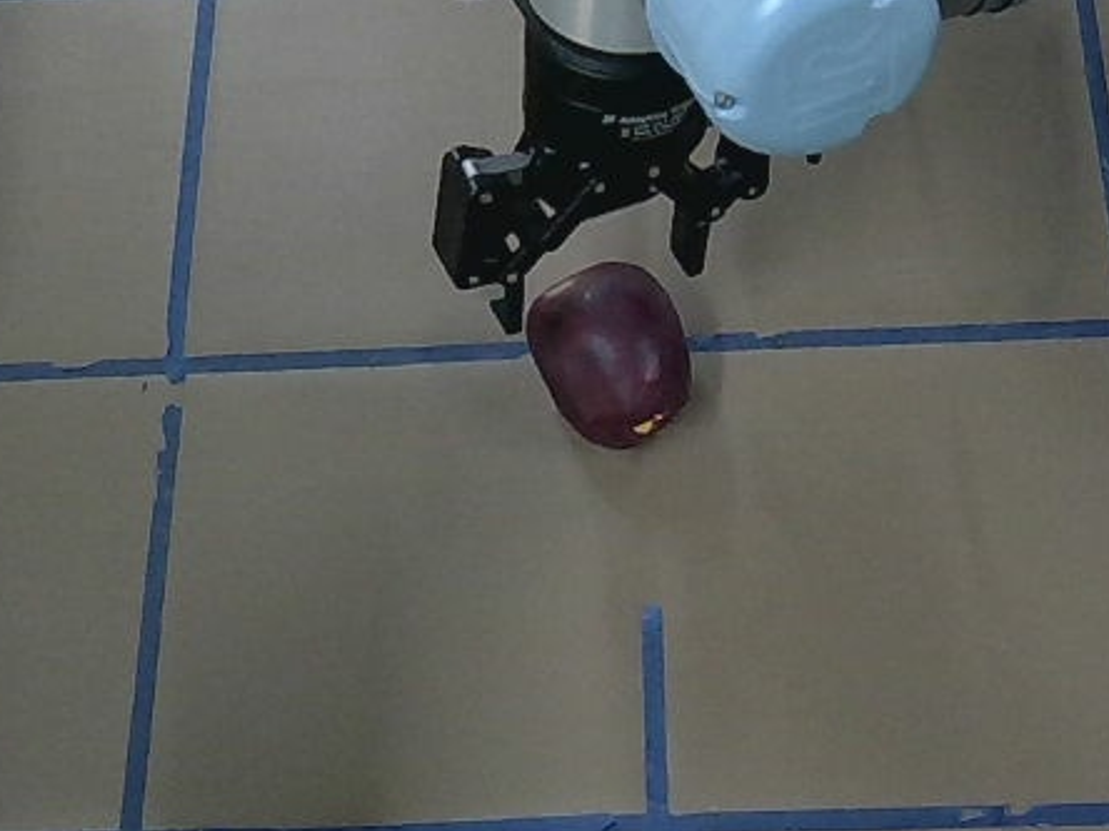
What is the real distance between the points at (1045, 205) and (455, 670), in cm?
38.3
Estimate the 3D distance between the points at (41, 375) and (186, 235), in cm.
10.5
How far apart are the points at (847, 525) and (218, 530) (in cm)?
30.7
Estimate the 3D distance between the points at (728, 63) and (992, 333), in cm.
41.6
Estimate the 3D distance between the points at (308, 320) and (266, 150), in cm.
10.6
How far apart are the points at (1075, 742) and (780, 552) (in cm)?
15.9
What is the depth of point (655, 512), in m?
0.85
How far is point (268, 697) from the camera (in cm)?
82.5
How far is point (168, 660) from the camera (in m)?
0.83
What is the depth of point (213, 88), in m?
0.96
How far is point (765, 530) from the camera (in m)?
0.84
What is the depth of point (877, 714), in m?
0.80
